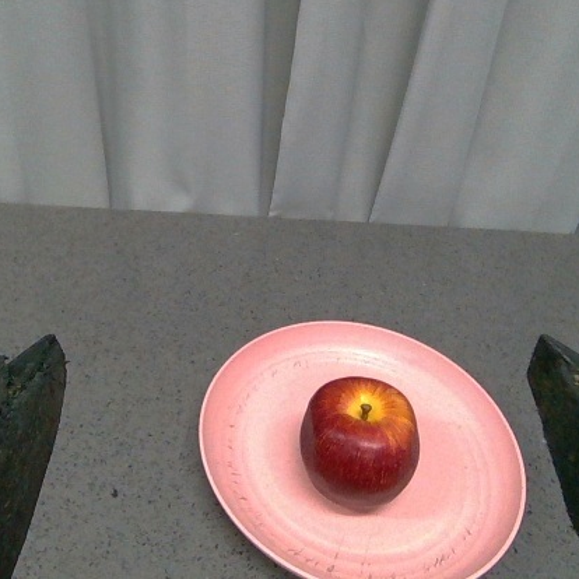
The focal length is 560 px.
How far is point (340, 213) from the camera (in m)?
0.71
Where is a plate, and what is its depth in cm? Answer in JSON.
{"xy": [255, 466], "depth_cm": 39.6}
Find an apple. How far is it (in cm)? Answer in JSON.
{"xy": [360, 442], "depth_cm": 33.6}
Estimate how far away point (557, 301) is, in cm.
59.8
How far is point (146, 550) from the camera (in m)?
0.35
